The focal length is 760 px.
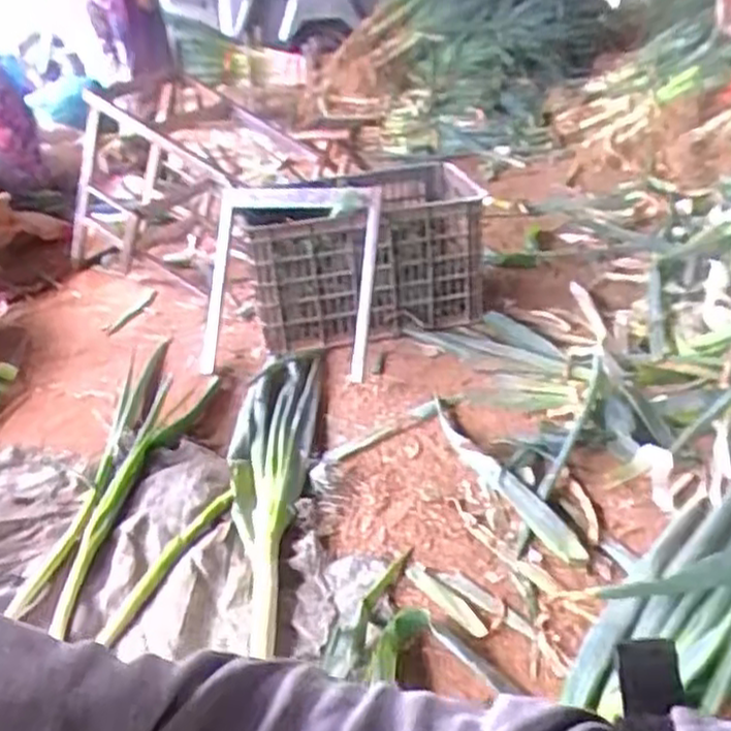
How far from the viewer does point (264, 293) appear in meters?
1.602

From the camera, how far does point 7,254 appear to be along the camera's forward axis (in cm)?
235.4

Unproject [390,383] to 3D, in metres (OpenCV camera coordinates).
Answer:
(0.050, 0.036, 1.512)

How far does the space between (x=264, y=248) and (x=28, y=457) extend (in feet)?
1.932

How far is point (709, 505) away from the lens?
115.7 centimetres

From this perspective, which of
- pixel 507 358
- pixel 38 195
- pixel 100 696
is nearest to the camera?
pixel 100 696

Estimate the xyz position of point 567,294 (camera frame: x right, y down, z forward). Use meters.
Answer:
(0.513, -0.180, 1.927)

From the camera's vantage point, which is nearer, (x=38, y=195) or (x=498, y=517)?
(x=498, y=517)

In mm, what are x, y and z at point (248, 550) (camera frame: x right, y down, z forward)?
(-173, 274, 1121)

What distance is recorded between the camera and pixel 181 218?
2.274 m

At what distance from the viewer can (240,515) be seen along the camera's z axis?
1.187 meters

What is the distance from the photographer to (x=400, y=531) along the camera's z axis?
3.807ft

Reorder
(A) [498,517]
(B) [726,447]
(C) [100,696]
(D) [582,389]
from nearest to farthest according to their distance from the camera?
(C) [100,696]
(A) [498,517]
(B) [726,447]
(D) [582,389]

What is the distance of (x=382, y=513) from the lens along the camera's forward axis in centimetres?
121.3

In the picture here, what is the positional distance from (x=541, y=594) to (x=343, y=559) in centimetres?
28.5

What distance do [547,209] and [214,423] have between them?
148.1 centimetres

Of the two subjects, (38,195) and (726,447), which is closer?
(726,447)

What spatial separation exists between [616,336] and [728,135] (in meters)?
1.440

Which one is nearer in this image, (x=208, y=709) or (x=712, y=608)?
(x=208, y=709)

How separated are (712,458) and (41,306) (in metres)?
1.631

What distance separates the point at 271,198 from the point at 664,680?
1480 millimetres

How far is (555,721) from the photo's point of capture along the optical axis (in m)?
0.255

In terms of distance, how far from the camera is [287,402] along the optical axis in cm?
149.1
